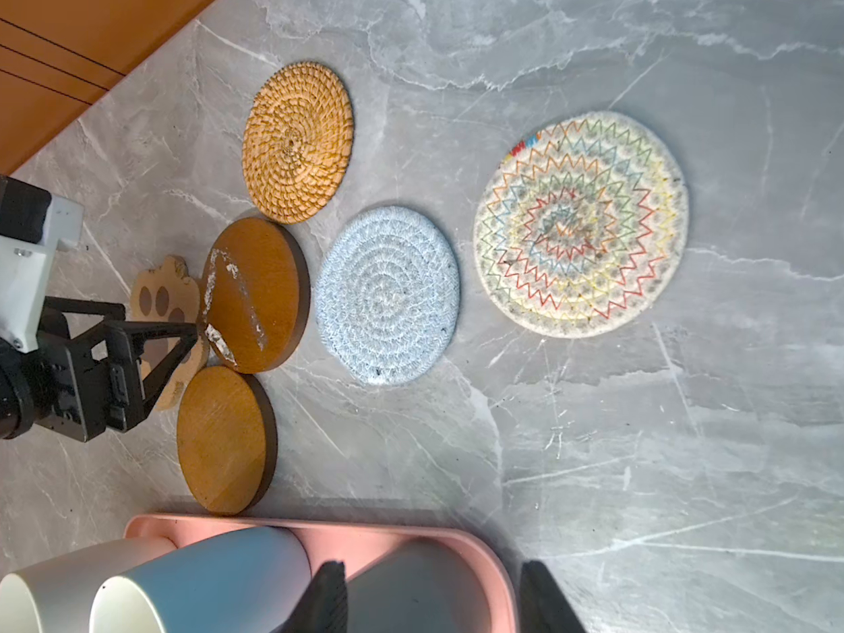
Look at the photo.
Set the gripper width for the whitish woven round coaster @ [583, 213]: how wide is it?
10.2 centimeters wide.
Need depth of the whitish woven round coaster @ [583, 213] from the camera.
22.6 centimeters or so.
